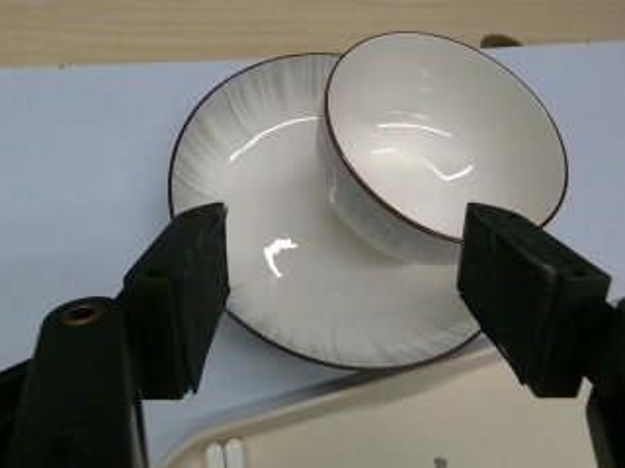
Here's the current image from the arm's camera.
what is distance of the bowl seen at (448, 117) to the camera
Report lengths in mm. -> 228 mm from the camera.
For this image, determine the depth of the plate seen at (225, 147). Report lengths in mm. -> Close to 231 mm.
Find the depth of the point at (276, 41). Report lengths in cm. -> The depth is 32.5 cm.
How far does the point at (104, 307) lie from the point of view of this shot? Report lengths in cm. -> 7.1 cm or so.
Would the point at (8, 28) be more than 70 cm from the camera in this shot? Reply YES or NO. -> NO
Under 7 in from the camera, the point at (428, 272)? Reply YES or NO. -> NO
